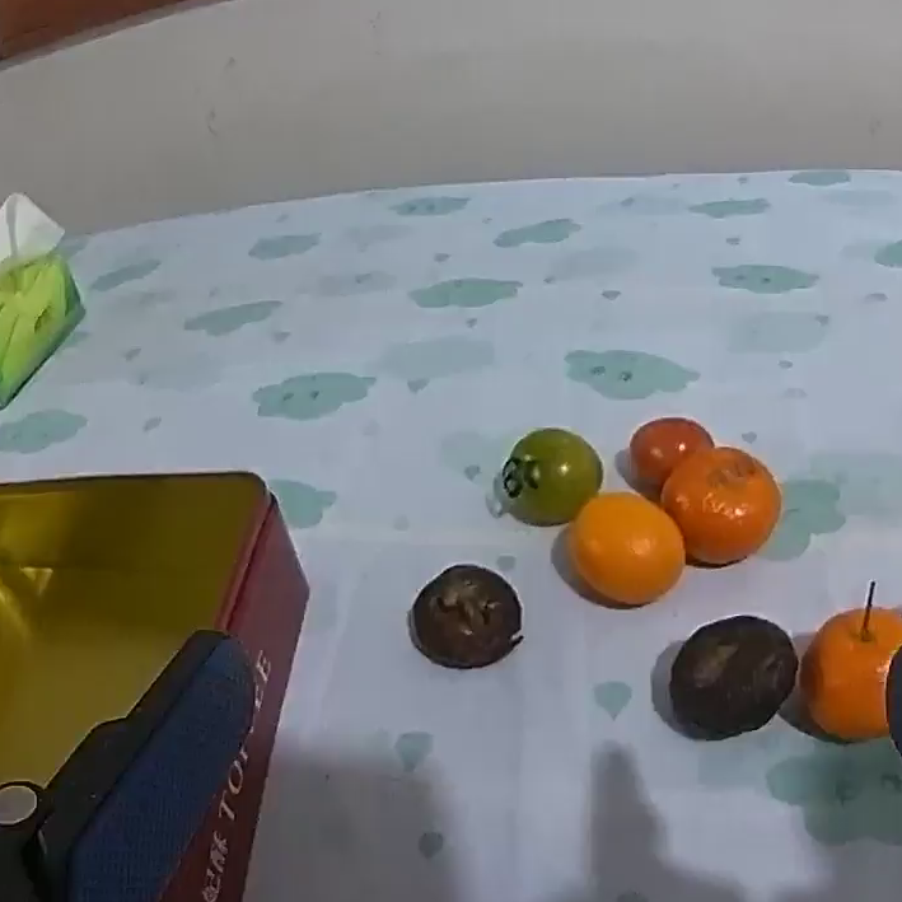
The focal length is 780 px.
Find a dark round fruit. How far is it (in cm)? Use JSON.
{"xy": [737, 667], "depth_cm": 22.0}
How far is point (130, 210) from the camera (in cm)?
90.2
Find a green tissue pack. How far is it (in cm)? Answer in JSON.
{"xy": [8, 312], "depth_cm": 42.7}
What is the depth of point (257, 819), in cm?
20.5
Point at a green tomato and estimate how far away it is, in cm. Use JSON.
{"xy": [552, 472], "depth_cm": 30.4}
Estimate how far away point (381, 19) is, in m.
0.783
